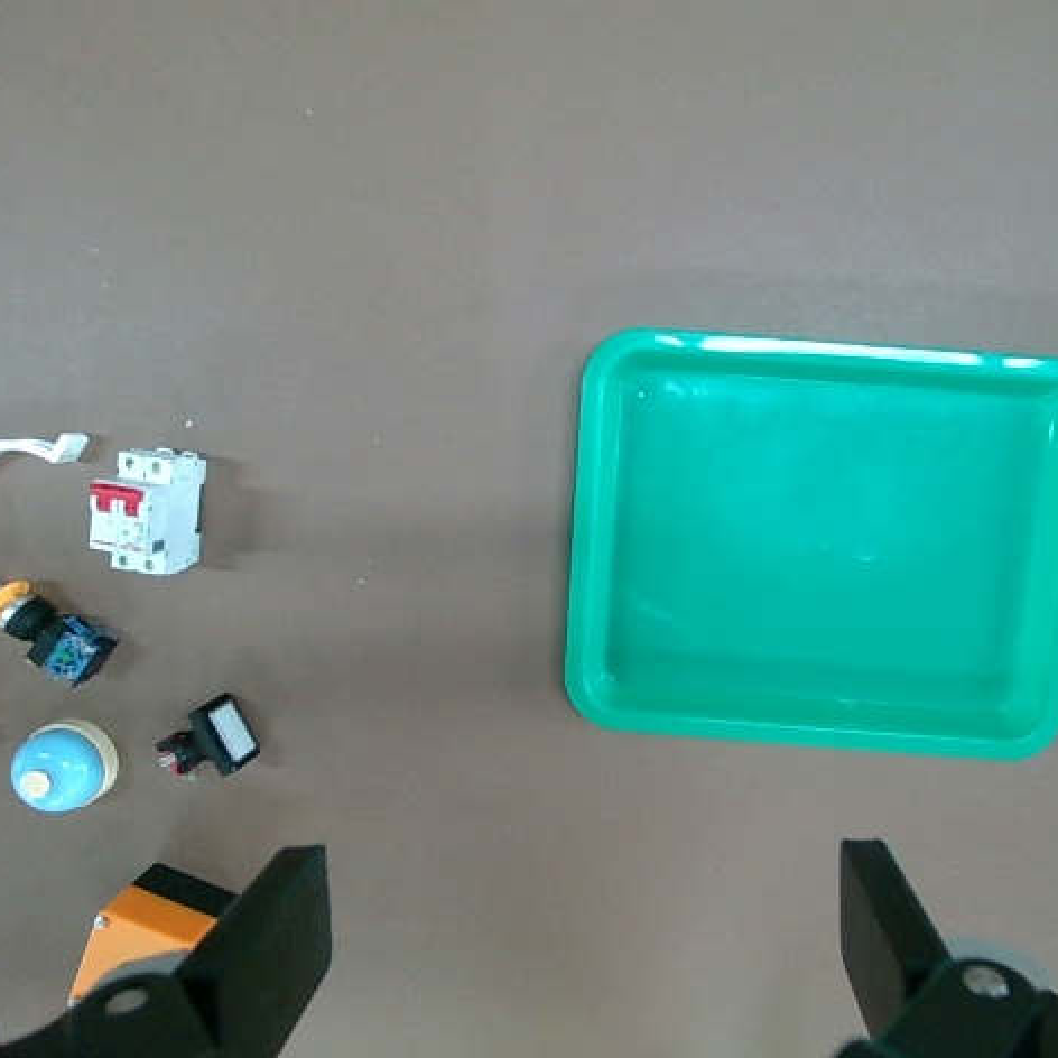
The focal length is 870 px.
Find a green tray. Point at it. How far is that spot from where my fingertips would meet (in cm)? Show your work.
Where the fingertips would meet: at (584, 857), depth ≈ 16.4 cm
Green tray: at (832, 539), depth ≈ 58.2 cm
Forward = object depth - fingertip depth = 58.2 - 16.4 = 41.8 cm
Right of the fingertips ≈ 13.9 cm
Down from the fingertips ≈ -6.1 cm
Distance = sqrt(forward^2 + right^2 + down^2) = sqrt(41.8^2 + 13.9^2 + (-6.1)^2) = 44.5 cm
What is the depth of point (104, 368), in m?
0.58
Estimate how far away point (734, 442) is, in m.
0.57
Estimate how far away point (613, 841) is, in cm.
62.0
